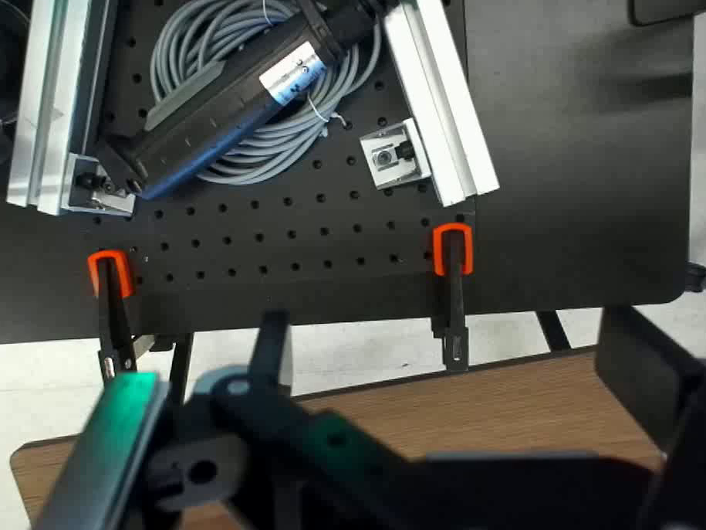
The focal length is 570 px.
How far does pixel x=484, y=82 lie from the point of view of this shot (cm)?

47.3

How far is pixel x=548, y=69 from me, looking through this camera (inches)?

18.4

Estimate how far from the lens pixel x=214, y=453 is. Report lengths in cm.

11.2

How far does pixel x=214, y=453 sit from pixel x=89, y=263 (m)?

0.464

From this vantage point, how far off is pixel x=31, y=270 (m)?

0.544

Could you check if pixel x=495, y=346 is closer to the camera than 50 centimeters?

no

